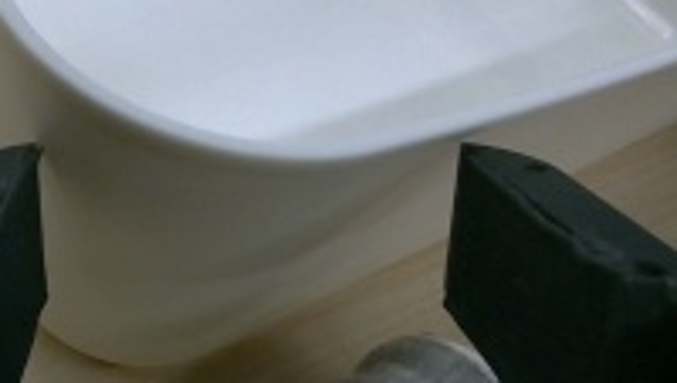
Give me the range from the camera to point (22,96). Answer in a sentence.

In camera coordinates, point (22,96) has a depth of 8.5 cm.

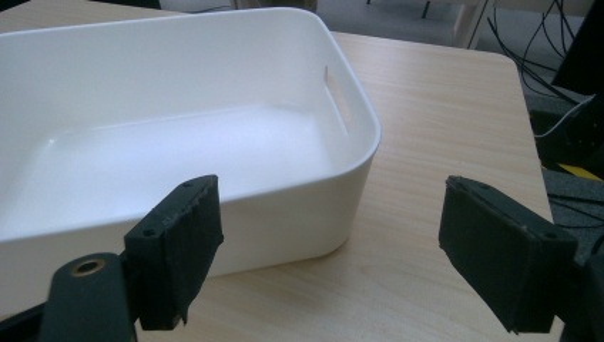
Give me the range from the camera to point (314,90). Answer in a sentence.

In camera coordinates, point (314,90) has a depth of 29.8 cm.

